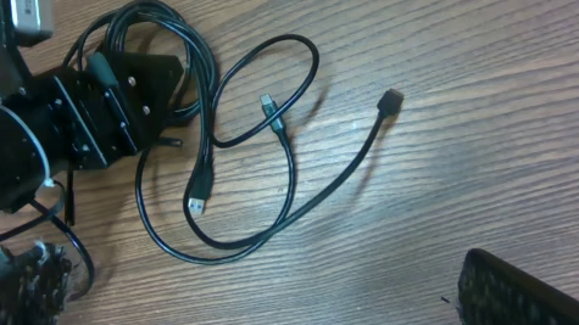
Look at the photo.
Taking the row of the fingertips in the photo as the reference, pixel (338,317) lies below it.
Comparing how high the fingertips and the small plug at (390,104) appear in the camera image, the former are lower.
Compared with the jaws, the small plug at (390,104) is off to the right.
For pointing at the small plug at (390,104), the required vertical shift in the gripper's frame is down.
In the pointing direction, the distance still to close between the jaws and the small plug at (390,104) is 0.212 m.
